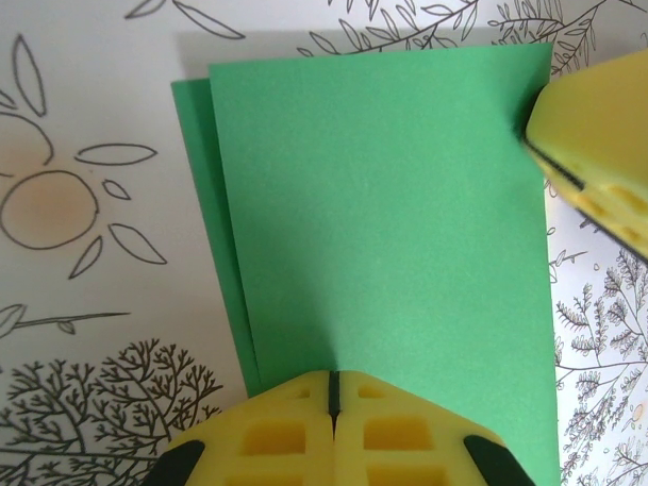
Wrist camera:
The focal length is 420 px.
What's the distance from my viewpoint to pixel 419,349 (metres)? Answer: 0.103 m
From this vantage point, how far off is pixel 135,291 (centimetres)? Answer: 6.9 cm
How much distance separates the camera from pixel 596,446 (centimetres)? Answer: 18.1 cm
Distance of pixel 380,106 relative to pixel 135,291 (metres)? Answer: 0.057 m
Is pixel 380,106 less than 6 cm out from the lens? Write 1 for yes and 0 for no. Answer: 0
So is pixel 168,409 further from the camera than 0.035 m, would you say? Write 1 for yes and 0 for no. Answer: 1
